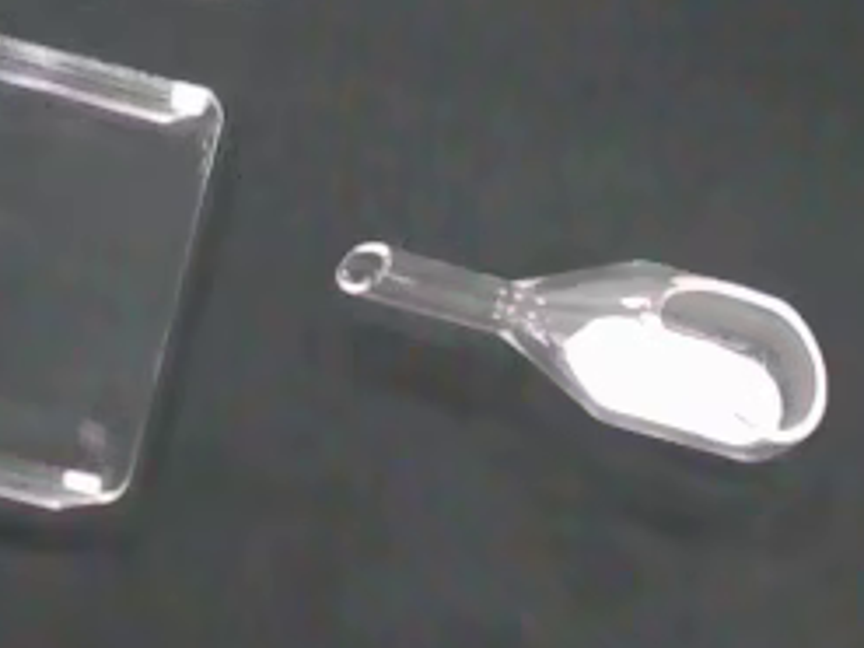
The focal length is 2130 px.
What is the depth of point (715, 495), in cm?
45.3
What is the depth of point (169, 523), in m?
0.417
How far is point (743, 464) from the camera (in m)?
0.458
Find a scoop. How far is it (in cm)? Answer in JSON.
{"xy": [610, 341], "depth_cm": 45.5}
